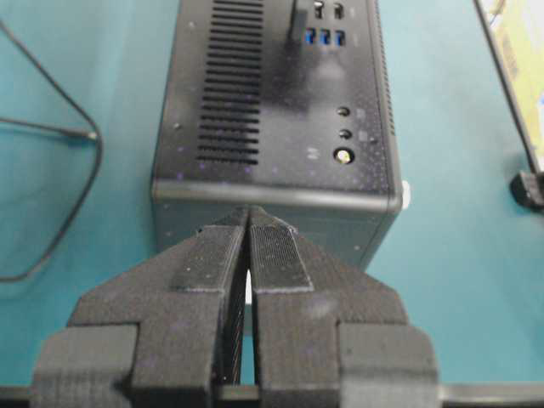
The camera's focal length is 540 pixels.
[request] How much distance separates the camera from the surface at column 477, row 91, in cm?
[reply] 63.5 cm
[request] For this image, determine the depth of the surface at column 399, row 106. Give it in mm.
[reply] 608 mm
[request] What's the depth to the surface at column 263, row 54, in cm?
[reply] 31.5 cm
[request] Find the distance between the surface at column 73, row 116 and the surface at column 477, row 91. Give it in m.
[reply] 0.453 m
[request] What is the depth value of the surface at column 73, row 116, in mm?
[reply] 527 mm
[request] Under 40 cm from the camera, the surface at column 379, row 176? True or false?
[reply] True
